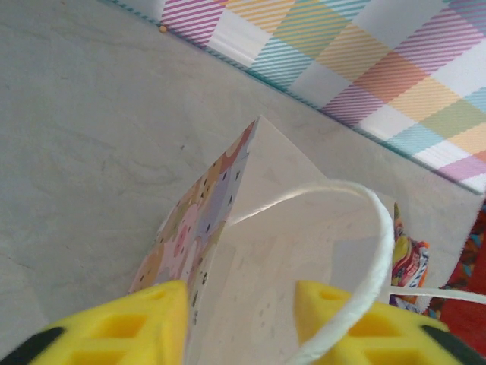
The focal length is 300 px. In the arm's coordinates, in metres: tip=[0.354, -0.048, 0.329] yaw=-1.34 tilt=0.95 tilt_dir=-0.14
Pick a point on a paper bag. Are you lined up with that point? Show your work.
Paper bag: at (323, 249)
Spot straight below the gripper: (122, 307)
Gap right in the image: about 0.121 m
Gap up in the image: about 0.040 m
Image right, in the arm's axes = (cos(yaw), sin(yaw)) = (cos(-1.34), sin(-1.34)) = (0.229, -0.973)
Image up, in the arm's axes = (-sin(yaw), cos(yaw)) = (0.973, 0.229)
Move = gap right * image right + gap up * image up = 0.121 * (0.229, -0.973) + 0.040 * (0.973, 0.229) = (0.067, -0.109) m
New position = tip + move = (0.354, -0.048) + (0.067, -0.109) = (0.421, -0.157) m
Length of the move = sqrt(0.067^2 + (-0.109)^2) = 0.128 m
Lined up (within 0.02 m)? 0.128 >= 0.02, so no
